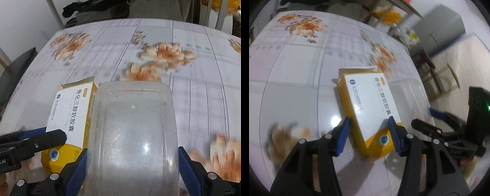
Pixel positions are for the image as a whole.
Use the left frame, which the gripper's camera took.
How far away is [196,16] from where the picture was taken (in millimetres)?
977

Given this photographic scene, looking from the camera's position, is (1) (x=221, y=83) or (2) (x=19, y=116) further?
(2) (x=19, y=116)

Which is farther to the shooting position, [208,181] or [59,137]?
[59,137]

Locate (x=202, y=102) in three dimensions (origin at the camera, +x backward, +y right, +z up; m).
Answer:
(-0.171, 0.123, -0.003)

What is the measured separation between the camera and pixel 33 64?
1.204 feet

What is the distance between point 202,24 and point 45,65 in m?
1.405

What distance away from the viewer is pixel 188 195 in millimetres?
106

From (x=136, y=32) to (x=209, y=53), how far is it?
18.9cm

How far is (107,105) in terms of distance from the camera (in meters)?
0.129

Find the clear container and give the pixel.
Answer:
(133, 146)

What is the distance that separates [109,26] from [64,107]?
0.313m

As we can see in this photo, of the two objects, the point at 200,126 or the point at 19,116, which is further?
the point at 19,116

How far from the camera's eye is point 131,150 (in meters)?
0.103

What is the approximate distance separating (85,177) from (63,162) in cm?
5.0

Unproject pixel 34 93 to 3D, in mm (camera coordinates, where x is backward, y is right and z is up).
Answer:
(-270, -211, 19)

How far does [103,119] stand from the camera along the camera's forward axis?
121 millimetres

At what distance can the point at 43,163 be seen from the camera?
12.9cm

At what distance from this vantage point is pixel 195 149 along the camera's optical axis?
0.447ft
